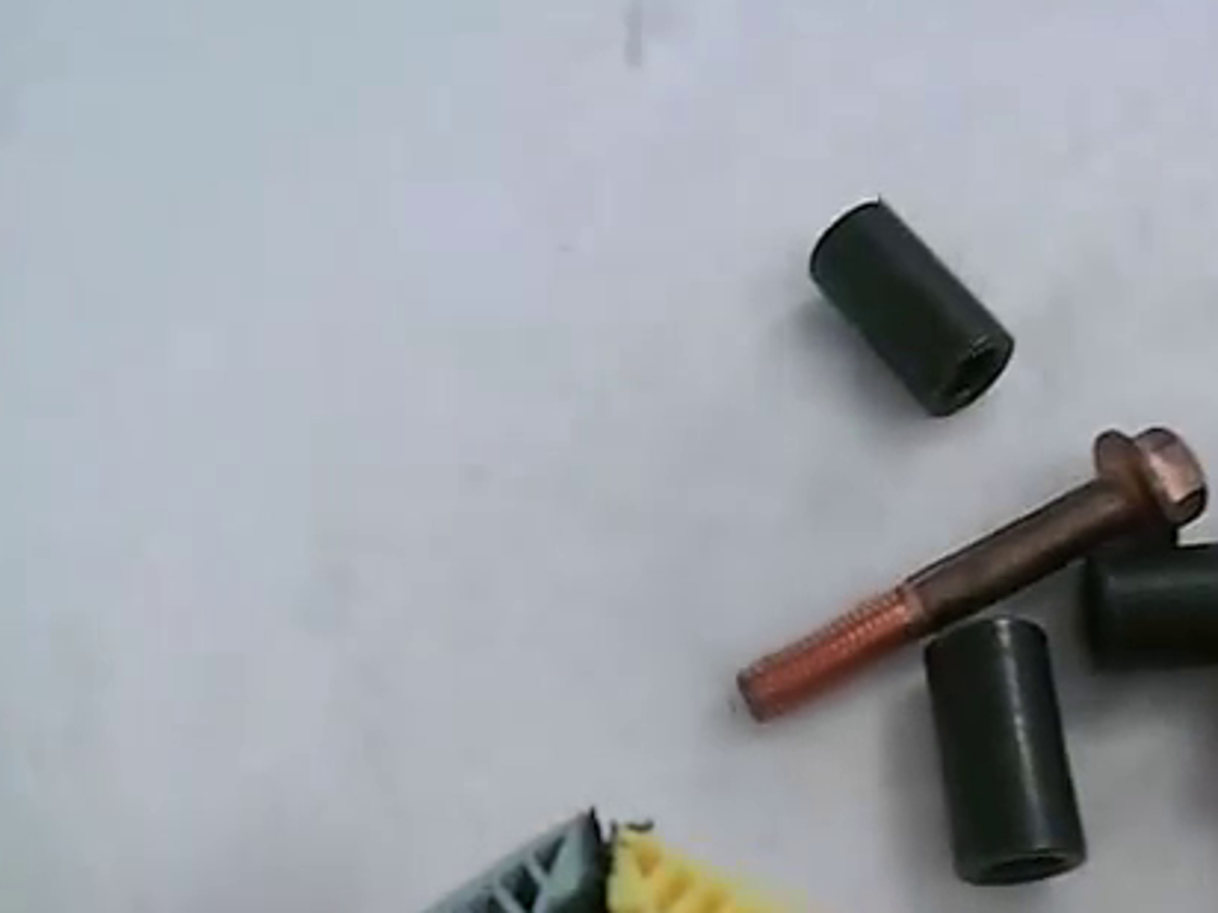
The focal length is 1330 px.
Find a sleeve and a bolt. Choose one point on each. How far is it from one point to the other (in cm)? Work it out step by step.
Sleeve: pixel (1006, 749), depth ≈ 18.2 cm
Bolt: pixel (974, 580), depth ≈ 20.0 cm
Offset across the image ≈ 2.3 cm
Depth offset = 20.0 - 18.2 = 1.8 cm
Straight-line distance = sqrt(offset across the image^2 + depth offset^2) = sqrt(2.3^2 + 1.8^2) = 2.9 cm
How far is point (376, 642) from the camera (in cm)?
22.0
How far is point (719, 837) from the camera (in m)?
0.198
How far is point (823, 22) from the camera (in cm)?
26.9
